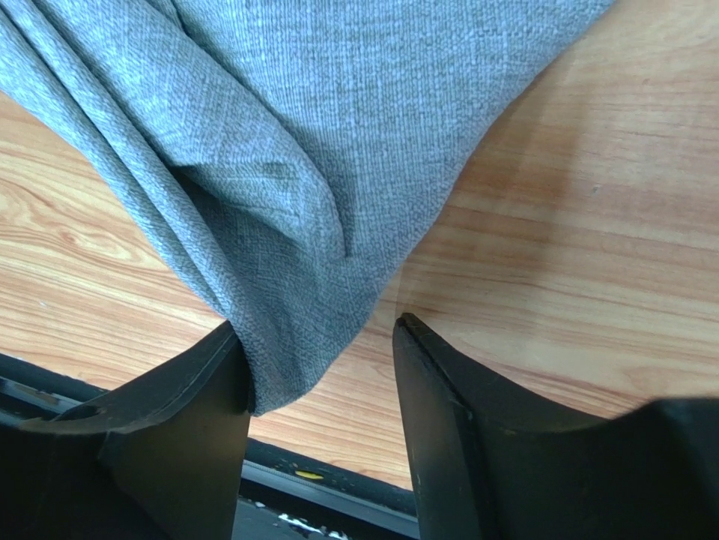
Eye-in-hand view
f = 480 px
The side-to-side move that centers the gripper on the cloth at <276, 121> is 13 millimetres to the left.
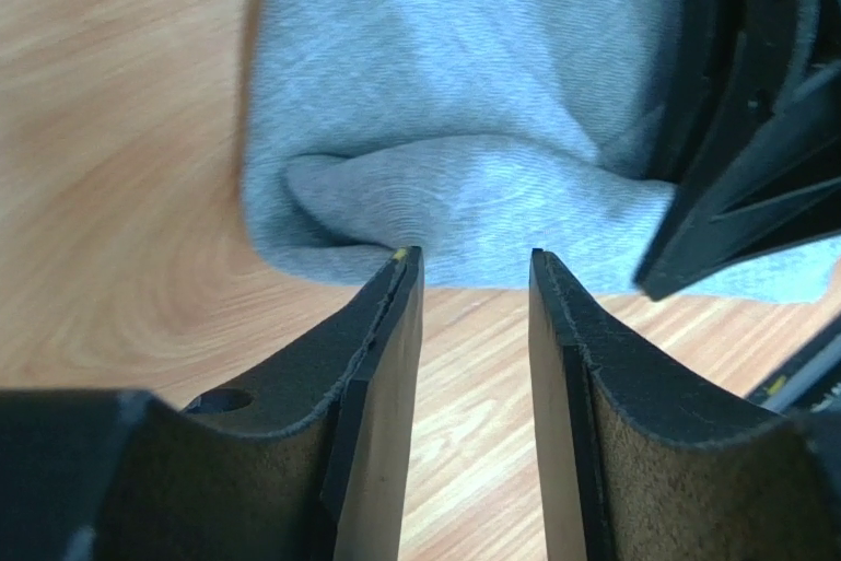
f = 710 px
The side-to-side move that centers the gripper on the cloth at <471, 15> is 2 millimetres to the left.
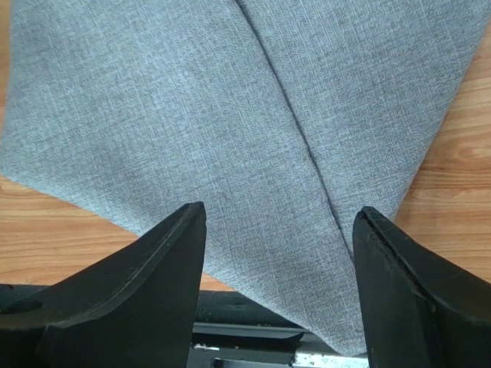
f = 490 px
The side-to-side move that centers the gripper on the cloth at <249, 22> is 12 millimetres to the left.
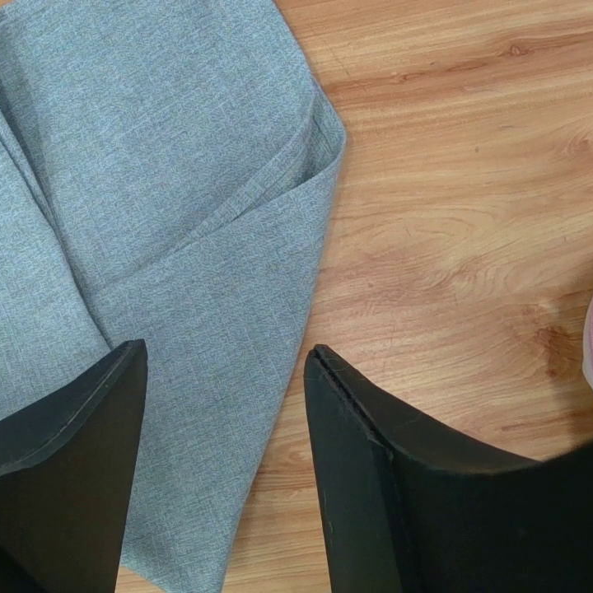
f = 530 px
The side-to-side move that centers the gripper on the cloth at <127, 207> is 52 millimetres to the left.
